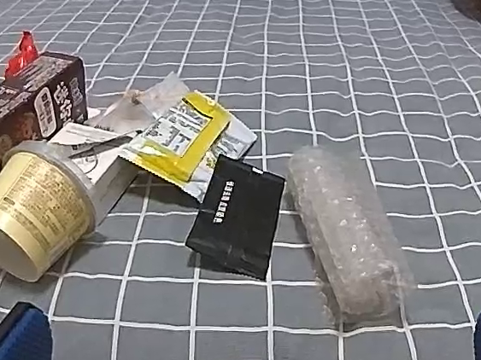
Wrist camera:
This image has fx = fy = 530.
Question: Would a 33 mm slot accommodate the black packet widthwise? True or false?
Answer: false

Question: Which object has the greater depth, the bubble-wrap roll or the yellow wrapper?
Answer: the yellow wrapper

